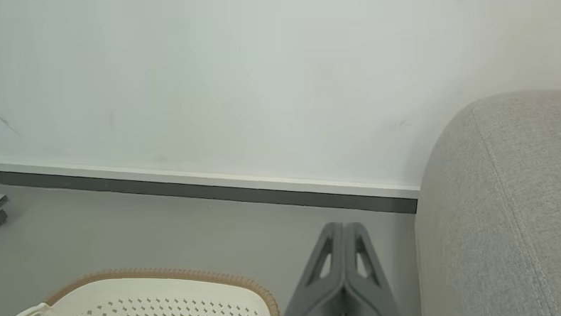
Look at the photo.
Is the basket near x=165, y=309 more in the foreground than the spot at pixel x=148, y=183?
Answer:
Yes.
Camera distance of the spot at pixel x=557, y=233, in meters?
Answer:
It's 0.211 meters away.
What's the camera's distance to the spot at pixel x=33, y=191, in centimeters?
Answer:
95.3 centimeters, roughly.
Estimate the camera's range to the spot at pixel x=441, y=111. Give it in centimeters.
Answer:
Around 59.2 centimeters.
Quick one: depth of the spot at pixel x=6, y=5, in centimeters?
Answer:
About 71.6 centimeters from the camera.
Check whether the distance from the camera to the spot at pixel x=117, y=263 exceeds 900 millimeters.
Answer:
No.
